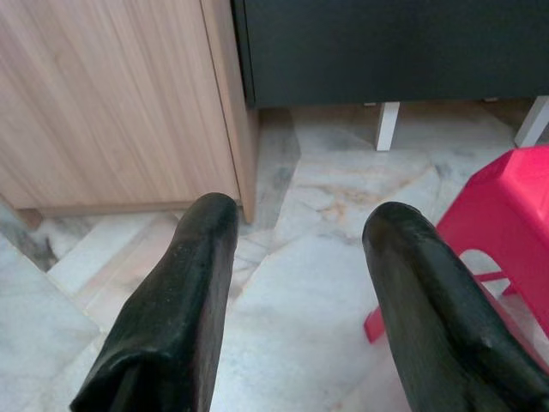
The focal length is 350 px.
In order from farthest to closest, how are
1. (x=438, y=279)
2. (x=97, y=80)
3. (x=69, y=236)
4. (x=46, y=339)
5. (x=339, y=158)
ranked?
(x=339, y=158), (x=69, y=236), (x=46, y=339), (x=97, y=80), (x=438, y=279)

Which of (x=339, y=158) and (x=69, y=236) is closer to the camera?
(x=69, y=236)

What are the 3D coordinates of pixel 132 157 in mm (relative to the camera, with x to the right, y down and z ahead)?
(-288, -95, 700)

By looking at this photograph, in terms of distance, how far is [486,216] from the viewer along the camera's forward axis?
315 millimetres

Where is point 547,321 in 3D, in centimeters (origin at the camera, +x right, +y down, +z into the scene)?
(20.1, 8.6, 25.3)

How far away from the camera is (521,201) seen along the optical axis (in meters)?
0.283

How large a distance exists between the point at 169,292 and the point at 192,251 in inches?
0.44

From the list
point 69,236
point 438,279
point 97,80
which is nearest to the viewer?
point 438,279

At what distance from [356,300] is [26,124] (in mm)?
720

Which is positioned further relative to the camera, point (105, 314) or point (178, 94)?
point (105, 314)

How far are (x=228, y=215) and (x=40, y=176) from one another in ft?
2.659

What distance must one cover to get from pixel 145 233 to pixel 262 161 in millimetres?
377

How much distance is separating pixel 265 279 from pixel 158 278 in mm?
702

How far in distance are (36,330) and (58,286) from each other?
99 millimetres

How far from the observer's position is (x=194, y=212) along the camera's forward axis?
9.4cm

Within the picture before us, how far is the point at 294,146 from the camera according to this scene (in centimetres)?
104.7

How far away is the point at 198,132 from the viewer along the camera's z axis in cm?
65.3

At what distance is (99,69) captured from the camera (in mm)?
562

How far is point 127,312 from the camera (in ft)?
0.198

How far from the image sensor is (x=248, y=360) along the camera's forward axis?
2.097 ft

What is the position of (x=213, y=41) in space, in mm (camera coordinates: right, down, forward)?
(-95, -250, 531)

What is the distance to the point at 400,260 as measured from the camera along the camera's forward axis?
0.260 feet
